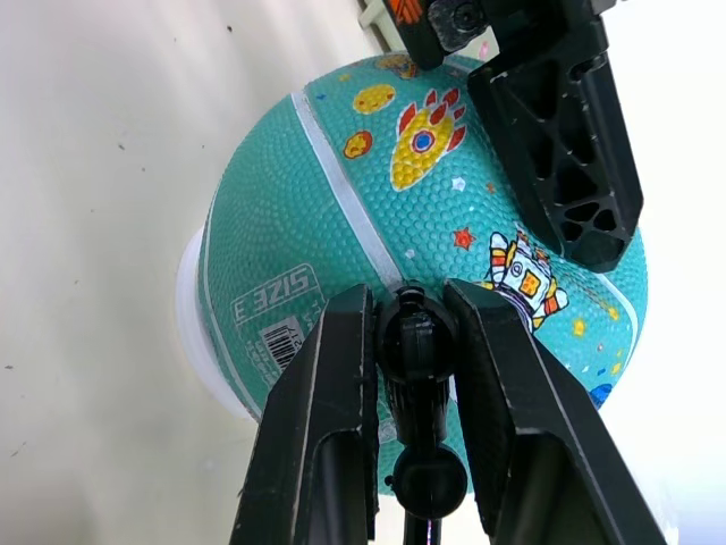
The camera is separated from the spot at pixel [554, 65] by 3.6 inches.
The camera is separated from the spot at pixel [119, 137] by 7.2 inches.
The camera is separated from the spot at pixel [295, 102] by 5.3 inches.
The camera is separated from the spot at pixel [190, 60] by 9.0 inches.
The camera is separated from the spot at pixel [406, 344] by 3.3 inches.
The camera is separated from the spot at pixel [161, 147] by 7.8 inches.
